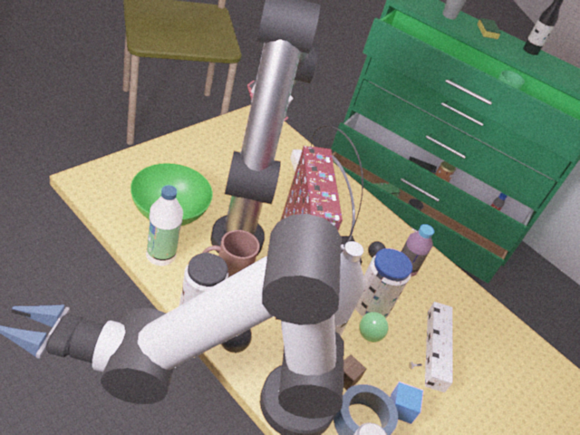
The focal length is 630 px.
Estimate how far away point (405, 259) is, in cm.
127.7
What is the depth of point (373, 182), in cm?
284.0
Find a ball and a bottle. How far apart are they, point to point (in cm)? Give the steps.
Ball: at (373, 327), depth ~ 126.0 cm
Bottle: at (164, 227), depth ~ 123.6 cm
Gap across the image ~ 45.8 cm
Depth gap = 126.0 - 123.6 = 2.4 cm
Straight-line distance = sqrt(gap across the image**2 + depth gap**2) = sqrt(45.8**2 + 2.4**2) = 45.9 cm
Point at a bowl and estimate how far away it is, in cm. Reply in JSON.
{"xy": [178, 176], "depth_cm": 145.8}
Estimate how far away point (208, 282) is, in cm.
114.5
